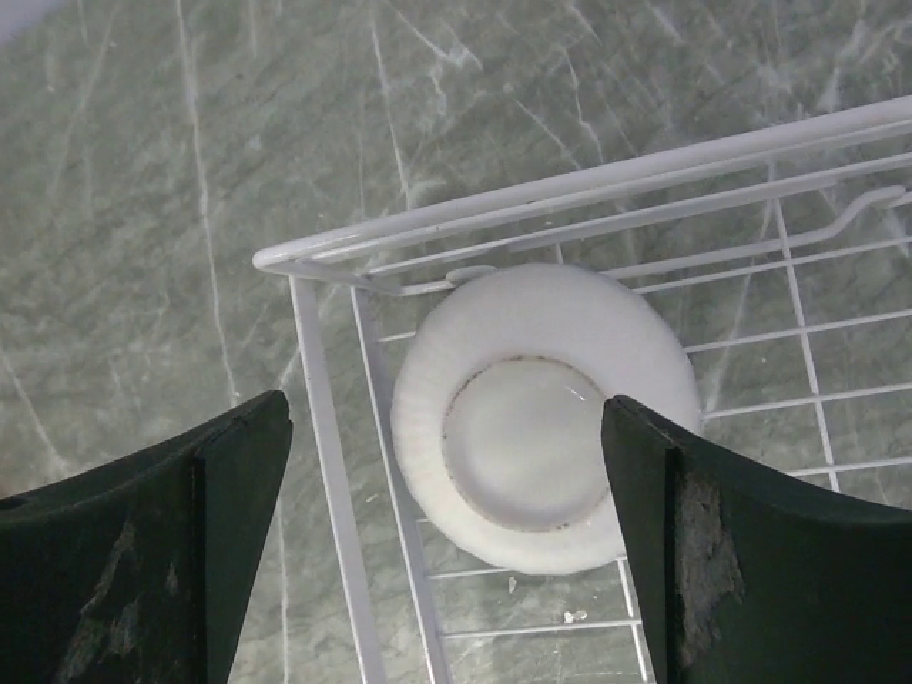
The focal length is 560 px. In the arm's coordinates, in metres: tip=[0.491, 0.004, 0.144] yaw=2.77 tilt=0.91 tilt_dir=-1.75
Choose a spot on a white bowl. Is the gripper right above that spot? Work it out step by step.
White bowl: at (542, 413)
Going straight down, the gripper lands at: (472, 393)
Error right in the picture: about 0.021 m
Error up in the picture: about -0.006 m
Picture right, in the arm's axes = (cos(yaw), sin(yaw)) = (cos(2.77), sin(2.77)) = (-0.932, 0.363)
Picture up, in the arm's axes = (-sin(yaw), cos(yaw)) = (-0.363, -0.932)
Move = error right * picture right + error up * picture up = 0.021 * (-0.932, 0.363) + (-0.006) * (-0.363, -0.932) = (-0.017, 0.013) m
Goal = tip + move = (0.491, 0.004) + (-0.017, 0.013) = (0.474, 0.017) m
Length of the move = sqrt((-0.017)^2 + 0.013^2) = 0.021 m
Lined up (within 0.02 m)? 0.021 >= 0.02, so no
